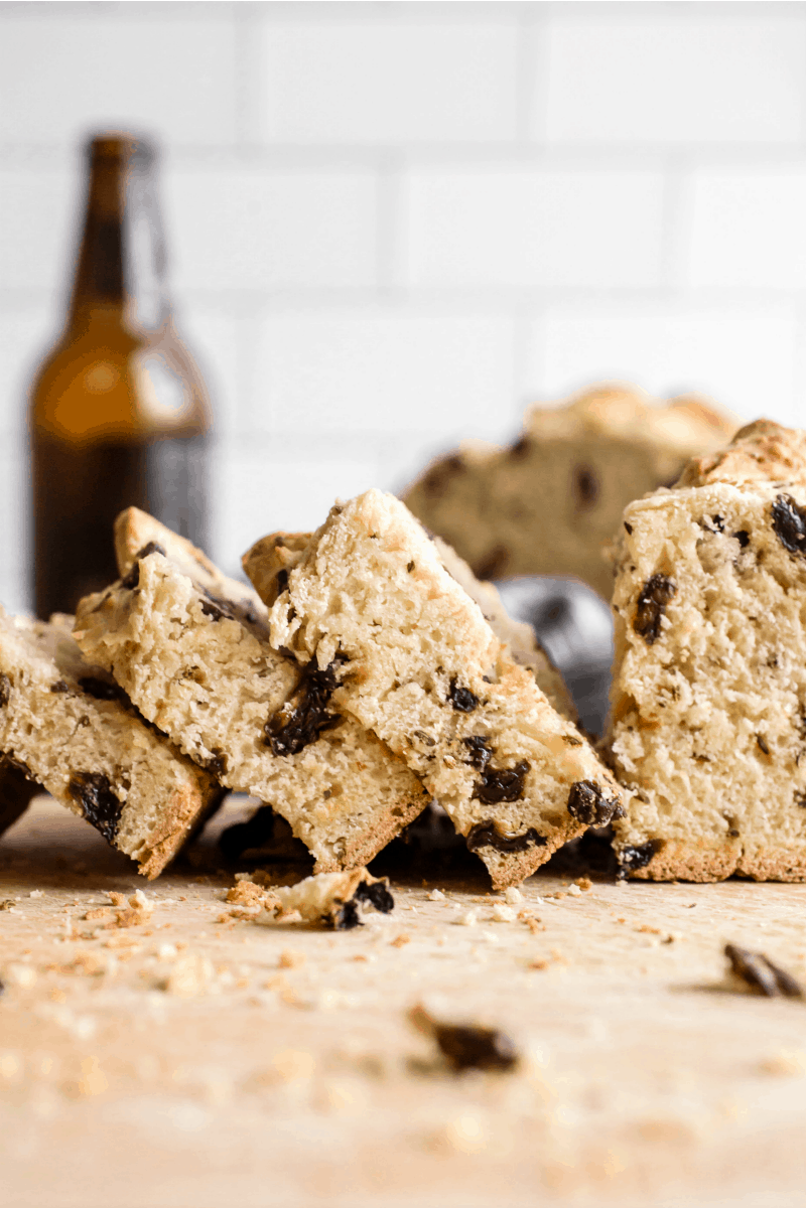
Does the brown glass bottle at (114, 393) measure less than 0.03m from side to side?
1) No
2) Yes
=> 1)
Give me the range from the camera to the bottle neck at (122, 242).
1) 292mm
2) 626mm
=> 2)
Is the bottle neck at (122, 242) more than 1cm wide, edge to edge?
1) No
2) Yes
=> 2)
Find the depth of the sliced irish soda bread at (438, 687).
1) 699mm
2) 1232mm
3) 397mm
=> 3)
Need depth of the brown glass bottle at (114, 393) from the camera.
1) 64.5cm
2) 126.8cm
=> 1)
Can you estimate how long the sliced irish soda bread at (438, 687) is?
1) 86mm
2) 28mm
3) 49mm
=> 1)
